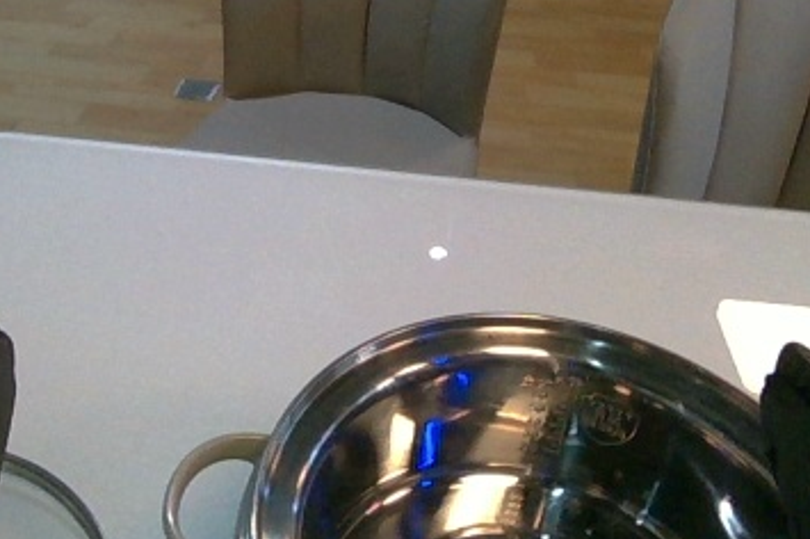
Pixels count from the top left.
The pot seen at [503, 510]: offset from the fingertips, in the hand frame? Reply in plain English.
88mm to the right, 289mm down and 218mm forward to get there.
